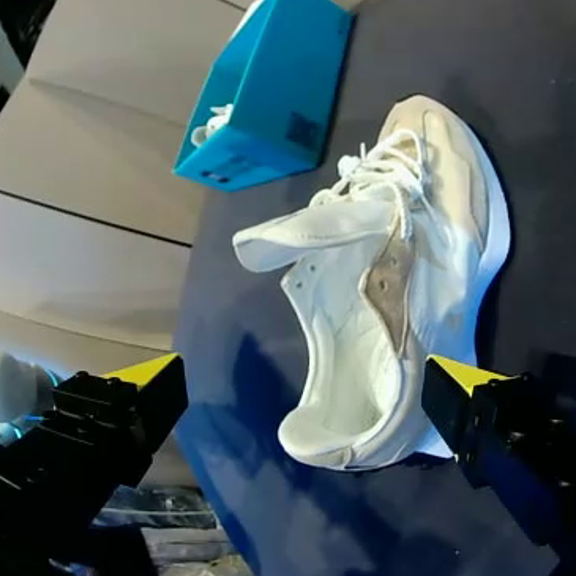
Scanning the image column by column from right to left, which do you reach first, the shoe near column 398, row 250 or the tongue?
the shoe
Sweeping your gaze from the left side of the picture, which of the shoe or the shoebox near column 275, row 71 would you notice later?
the shoe
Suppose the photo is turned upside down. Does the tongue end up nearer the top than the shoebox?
yes
